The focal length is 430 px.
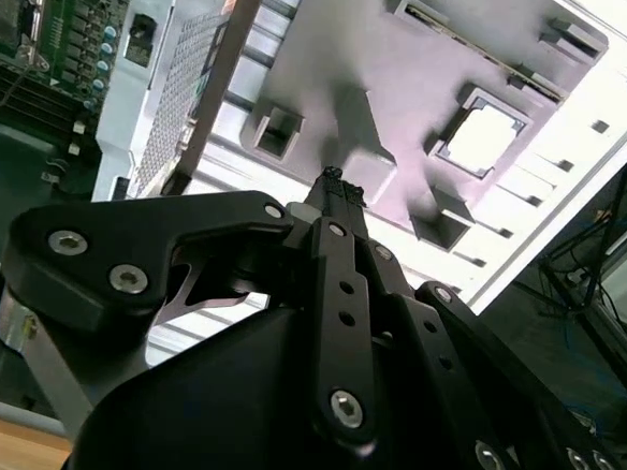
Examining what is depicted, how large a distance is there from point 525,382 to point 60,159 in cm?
36.9

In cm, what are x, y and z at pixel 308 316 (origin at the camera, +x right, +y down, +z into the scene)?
(-0.1, 1.6, 8.5)

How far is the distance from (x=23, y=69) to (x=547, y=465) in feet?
1.30

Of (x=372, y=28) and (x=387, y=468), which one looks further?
(x=372, y=28)

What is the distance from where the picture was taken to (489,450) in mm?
68

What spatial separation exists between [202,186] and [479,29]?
26.2 centimetres

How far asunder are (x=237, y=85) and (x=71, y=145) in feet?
0.47

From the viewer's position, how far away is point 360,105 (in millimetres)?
301

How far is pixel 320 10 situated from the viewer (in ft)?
1.01

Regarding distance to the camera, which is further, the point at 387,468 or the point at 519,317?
the point at 519,317

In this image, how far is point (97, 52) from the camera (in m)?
0.31

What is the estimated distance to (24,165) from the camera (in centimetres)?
32.0

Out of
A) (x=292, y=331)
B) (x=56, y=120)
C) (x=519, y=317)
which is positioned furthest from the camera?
(x=519, y=317)

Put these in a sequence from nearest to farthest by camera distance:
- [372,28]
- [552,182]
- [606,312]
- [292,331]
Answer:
1. [292,331]
2. [372,28]
3. [552,182]
4. [606,312]

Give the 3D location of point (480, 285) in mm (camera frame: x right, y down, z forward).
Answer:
(175, 53, 451)

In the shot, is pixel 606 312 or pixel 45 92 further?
pixel 606 312

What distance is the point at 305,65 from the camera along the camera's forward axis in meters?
0.33

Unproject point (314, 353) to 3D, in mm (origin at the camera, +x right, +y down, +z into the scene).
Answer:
(0, 20, 71)

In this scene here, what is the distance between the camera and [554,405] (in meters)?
0.09

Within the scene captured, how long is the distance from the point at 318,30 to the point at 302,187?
0.441ft

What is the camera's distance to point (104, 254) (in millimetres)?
74

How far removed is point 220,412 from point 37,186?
31.8cm

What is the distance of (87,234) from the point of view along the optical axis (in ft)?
0.25
